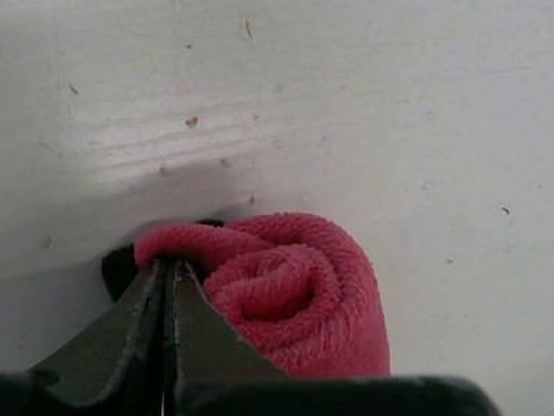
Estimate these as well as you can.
Question: Does the red cloth near (x=292, y=281) appear on the left or right relative to the tool tip?
A. right
B. left
Answer: A.

Question: Say the depth of the red cloth near (x=292, y=281).
A. 13.4 cm
B. 19.2 cm
Answer: A.

